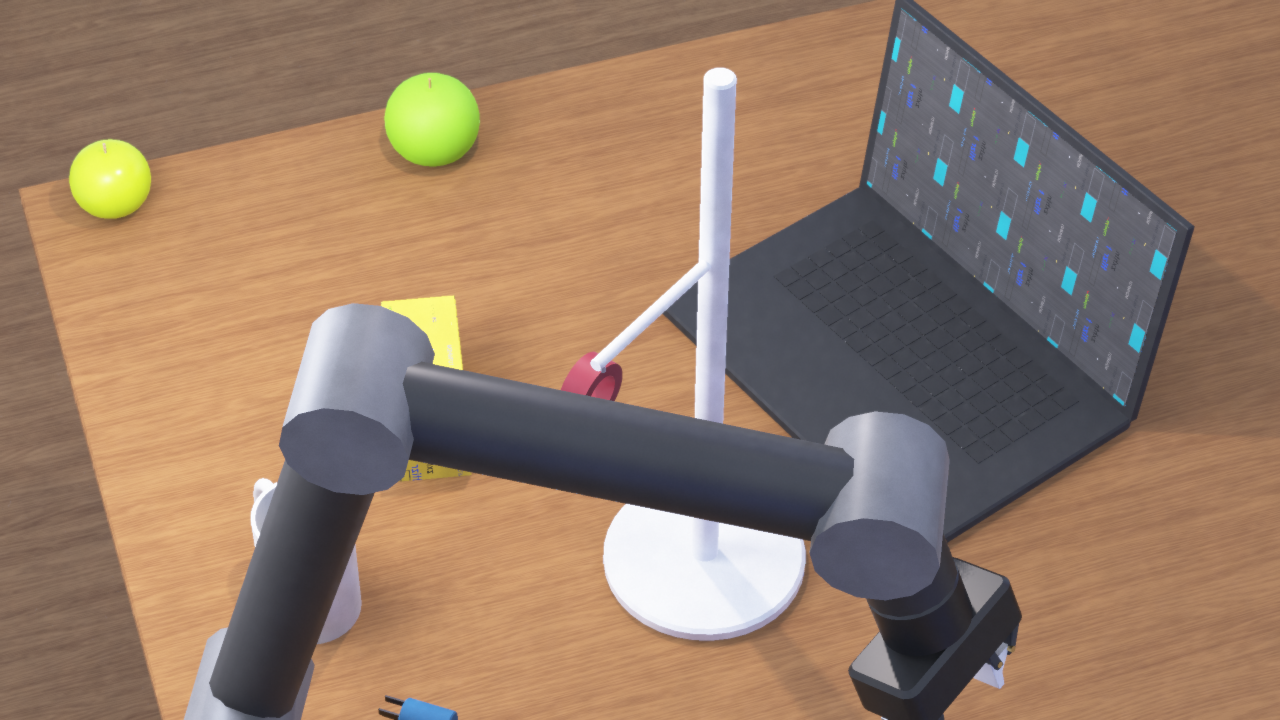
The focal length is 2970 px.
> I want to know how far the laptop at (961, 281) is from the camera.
2.54 metres.
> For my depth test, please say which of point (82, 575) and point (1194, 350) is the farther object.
Point (82, 575).
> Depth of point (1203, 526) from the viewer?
2.38 metres.
